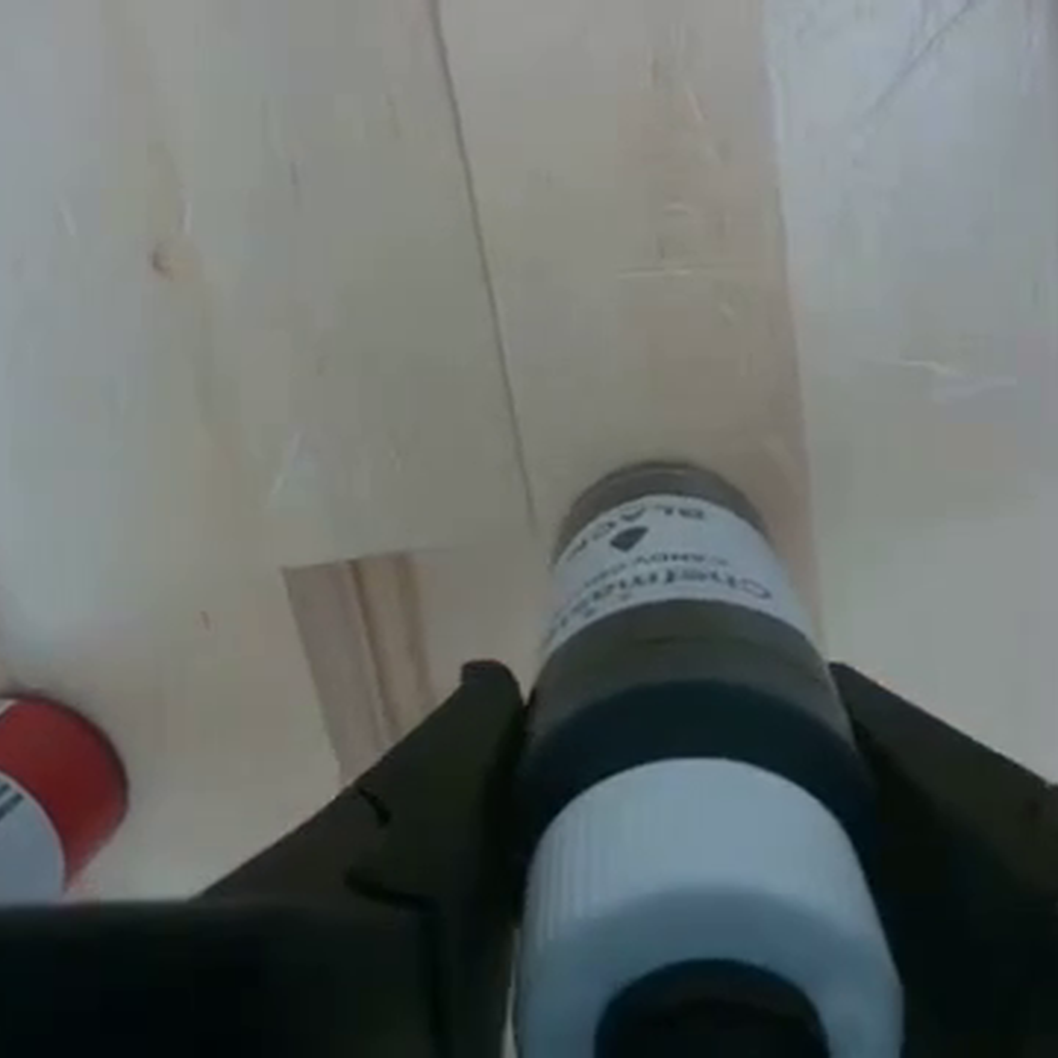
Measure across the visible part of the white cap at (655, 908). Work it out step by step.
Physical span ≈ 2.3 cm
Edges: (527, 908), (874, 908)
Span in pixels = 874 − 527 = 347 px
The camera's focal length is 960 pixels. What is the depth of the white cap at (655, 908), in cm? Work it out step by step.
Depth = focal length × physical span / span in pixels = 960 × 2.3 / 347 = 6.4 cm
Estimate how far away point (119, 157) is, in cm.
13.7
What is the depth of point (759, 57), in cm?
12.9
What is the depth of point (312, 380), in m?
0.146
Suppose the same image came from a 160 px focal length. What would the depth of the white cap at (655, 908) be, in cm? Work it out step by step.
Depth = focal length × physical span / span in pixels = 160 × 2.3 / 347 = 1.1 cm
